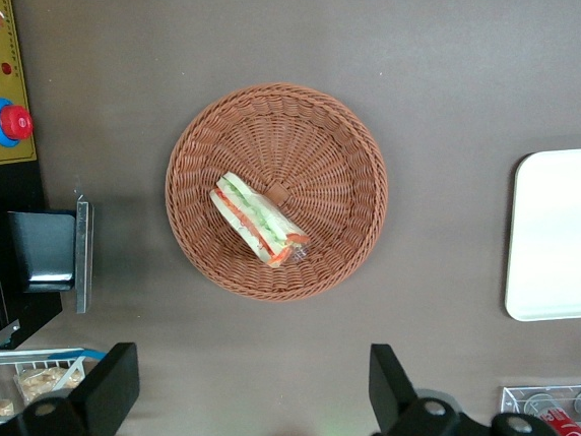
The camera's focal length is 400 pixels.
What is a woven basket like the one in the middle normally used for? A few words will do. Holding or serving food
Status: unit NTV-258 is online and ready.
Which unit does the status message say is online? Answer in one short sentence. The unit that is online is NTV-258.
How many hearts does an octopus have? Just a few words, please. Three hearts
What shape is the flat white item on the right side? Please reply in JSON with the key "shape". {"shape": "rounded rectangle"}
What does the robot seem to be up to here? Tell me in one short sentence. It seems to be moving a sandwich into or out of a wicker basket.
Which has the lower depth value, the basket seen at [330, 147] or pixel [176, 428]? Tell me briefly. The basket seen at [330, 147] is closest.
